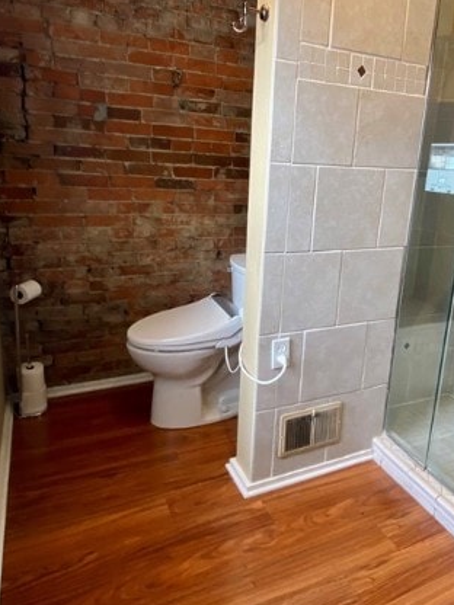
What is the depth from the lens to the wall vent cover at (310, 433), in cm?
176.3
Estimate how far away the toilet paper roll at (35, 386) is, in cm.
212.3
